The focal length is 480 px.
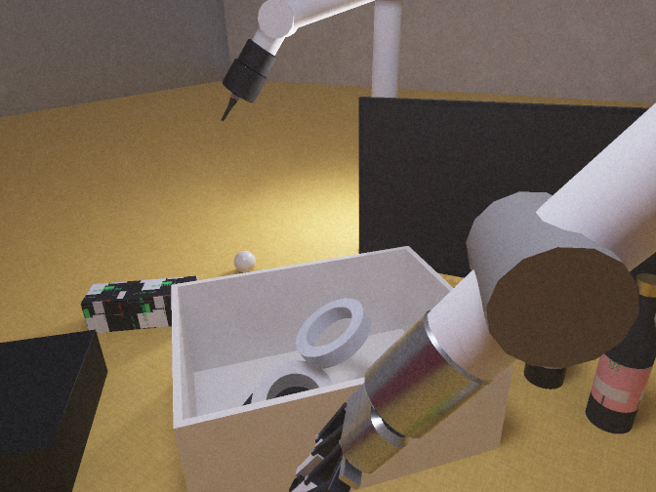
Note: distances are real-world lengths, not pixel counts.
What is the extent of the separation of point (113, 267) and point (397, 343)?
1002 millimetres

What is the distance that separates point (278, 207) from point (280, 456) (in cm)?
102.9

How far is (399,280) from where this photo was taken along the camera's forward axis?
2.791 ft

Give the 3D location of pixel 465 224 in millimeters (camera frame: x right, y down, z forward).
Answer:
(245, -39, 855)

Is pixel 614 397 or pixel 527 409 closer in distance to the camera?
pixel 614 397

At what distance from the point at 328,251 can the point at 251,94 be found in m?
0.417

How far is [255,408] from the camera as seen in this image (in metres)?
0.498

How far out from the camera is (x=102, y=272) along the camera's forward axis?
3.736 ft

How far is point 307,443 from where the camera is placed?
0.540 m

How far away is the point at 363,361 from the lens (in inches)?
32.13

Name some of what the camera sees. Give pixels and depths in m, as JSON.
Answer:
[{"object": "box", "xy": [130, 305], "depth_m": 0.900}, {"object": "ball", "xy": [244, 262], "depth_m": 1.090}, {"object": "bottle", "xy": [627, 365], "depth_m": 0.620}]

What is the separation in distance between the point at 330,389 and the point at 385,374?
0.679 feet

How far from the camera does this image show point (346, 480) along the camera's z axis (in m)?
0.337

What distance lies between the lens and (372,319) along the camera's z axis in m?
0.869

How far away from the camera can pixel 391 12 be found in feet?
3.138

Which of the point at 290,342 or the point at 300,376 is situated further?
the point at 290,342

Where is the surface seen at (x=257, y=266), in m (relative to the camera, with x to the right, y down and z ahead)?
(-0.169, 0.051, 1.143)

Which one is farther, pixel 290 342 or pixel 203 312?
pixel 290 342
